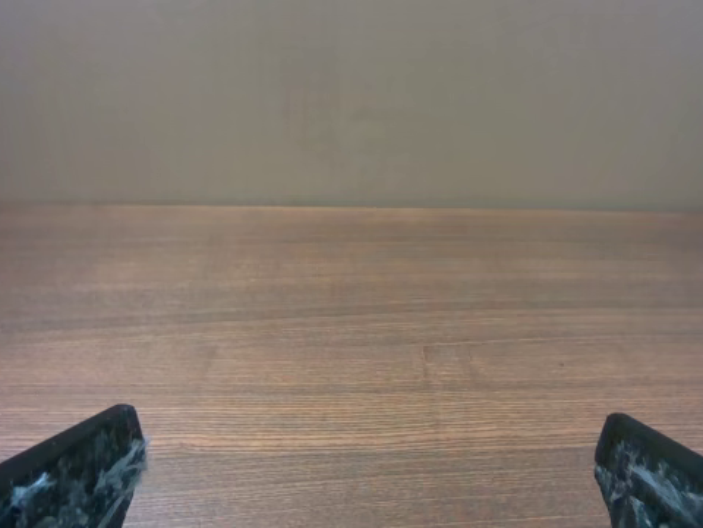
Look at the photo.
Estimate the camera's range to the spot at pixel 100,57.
Its depth is about 539 mm.
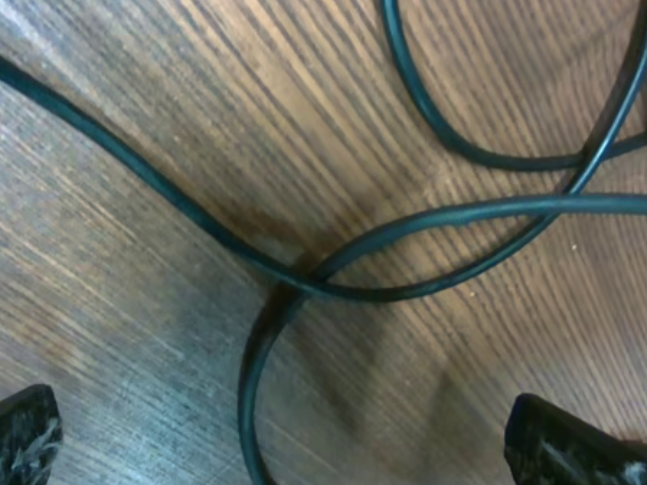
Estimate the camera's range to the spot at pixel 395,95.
Its depth is about 101 mm.
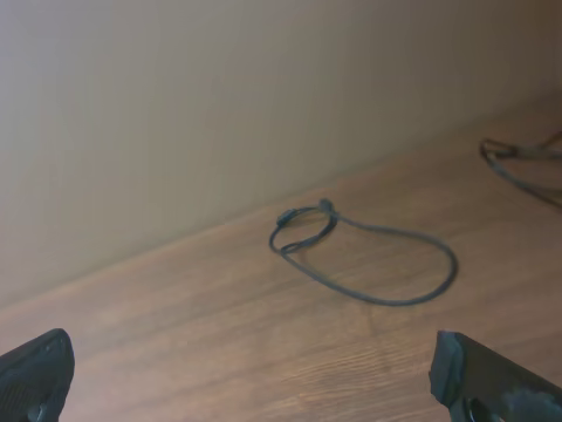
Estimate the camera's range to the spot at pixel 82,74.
Its depth is about 531 mm.
